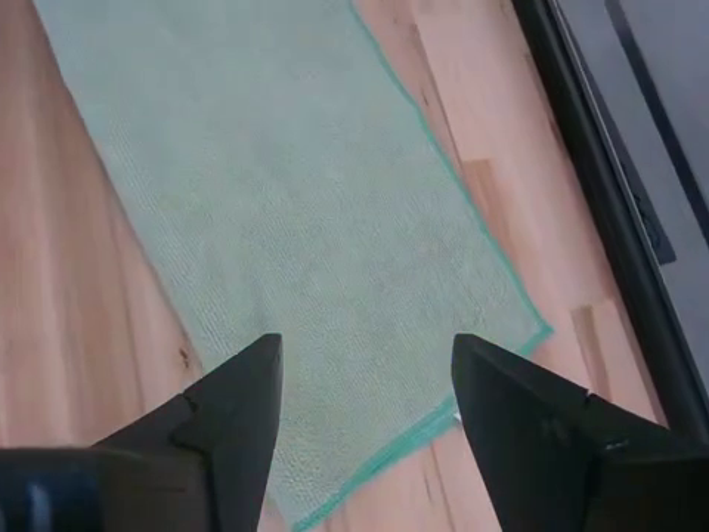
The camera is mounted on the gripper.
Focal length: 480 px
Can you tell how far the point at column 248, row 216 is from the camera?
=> 28.1 cm
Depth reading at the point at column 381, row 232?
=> 30.6 cm
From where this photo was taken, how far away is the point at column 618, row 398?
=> 32.9 cm
